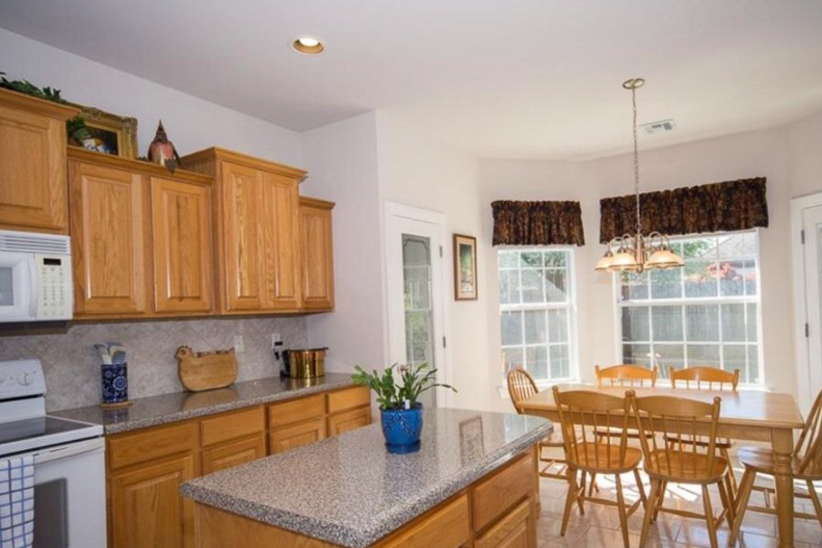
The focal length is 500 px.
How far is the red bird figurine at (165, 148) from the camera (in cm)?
275.0
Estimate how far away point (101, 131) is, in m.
2.646
